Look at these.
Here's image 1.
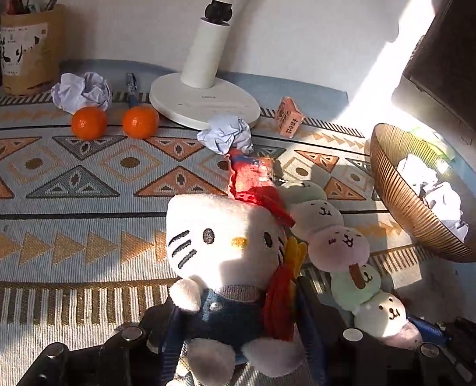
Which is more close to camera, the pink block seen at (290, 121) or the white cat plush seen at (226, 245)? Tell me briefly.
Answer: The white cat plush is nearer the lens.
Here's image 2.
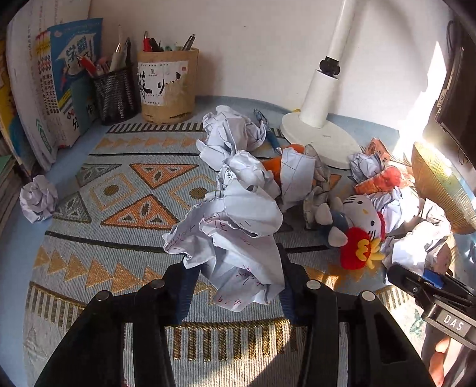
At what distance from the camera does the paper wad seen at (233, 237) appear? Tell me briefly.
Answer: About 92 mm from the camera.
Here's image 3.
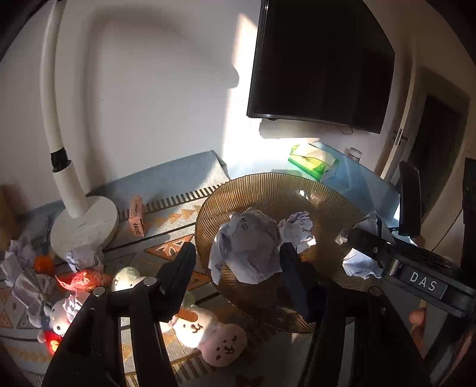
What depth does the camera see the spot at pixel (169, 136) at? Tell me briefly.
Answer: Roughly 362 mm from the viewpoint.
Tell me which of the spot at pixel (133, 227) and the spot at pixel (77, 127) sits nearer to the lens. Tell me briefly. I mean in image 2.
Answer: It's the spot at pixel (133, 227).
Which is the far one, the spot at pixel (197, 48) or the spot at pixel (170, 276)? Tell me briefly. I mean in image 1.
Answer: The more distant is the spot at pixel (197, 48).
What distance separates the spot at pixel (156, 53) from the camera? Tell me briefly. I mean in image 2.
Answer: It's roughly 192 mm from the lens.
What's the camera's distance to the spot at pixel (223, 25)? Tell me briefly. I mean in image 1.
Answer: Somewhere near 316 mm.
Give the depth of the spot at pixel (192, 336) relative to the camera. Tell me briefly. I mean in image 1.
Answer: 95 mm or so.
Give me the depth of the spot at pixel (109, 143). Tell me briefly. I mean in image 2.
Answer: 233 mm or so.
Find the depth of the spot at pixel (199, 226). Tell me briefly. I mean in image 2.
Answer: I'd estimate 96 mm.
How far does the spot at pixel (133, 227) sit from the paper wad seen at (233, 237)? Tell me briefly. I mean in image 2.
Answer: Close to 113 mm.
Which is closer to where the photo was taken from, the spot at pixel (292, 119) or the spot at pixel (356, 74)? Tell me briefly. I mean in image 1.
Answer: The spot at pixel (292, 119) is closer to the camera.
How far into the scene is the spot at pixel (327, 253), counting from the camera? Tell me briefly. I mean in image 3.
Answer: Depth: 266 mm.
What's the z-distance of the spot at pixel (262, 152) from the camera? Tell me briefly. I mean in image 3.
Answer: Looks like 534 mm.
